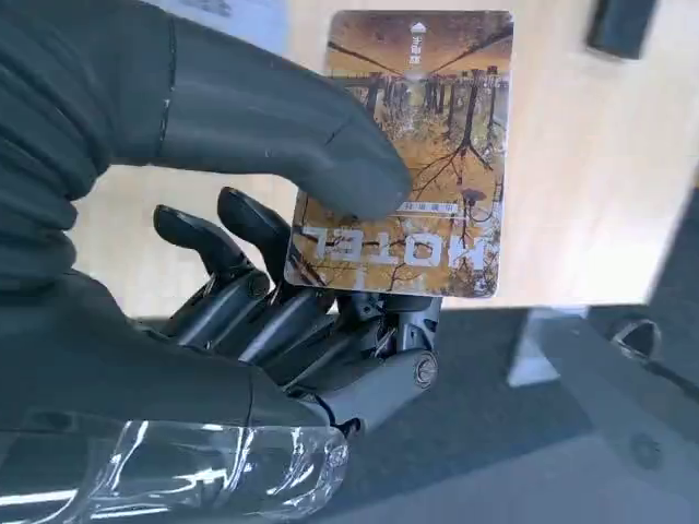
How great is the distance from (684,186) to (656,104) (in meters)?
0.108

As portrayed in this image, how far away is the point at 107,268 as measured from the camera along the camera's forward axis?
10.72 inches

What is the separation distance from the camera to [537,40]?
330mm

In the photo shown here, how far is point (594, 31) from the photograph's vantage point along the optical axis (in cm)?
34.3

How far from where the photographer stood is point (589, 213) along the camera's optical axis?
1.345 feet

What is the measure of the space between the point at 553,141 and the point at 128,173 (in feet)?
0.995

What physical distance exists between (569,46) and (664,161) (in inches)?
6.87

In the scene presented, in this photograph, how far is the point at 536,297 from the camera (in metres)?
0.419

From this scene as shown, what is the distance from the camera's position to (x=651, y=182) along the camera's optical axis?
431mm

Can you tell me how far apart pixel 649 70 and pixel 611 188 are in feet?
0.339

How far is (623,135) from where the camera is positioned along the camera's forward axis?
394mm

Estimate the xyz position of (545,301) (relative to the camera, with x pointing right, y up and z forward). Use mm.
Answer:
(183, -37, 425)

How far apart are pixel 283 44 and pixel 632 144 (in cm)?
32.3

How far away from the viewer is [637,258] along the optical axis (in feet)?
1.517

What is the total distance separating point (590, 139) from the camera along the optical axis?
381 mm

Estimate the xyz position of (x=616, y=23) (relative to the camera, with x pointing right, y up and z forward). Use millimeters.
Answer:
(203, 182, 340)

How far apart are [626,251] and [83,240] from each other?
0.460 meters

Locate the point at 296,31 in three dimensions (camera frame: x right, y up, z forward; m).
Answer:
(-0.029, 0.129, 0.268)
